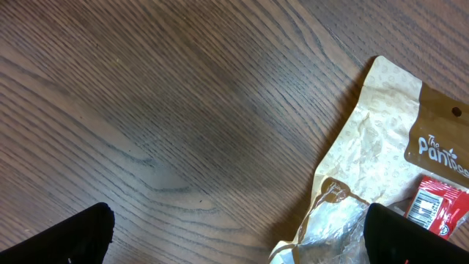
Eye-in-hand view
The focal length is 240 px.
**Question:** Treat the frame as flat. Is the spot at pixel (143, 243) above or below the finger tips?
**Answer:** below

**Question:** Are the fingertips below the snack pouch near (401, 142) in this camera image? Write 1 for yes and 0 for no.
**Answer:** 1

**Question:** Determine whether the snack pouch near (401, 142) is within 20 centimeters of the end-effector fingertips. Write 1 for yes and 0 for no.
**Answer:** 1

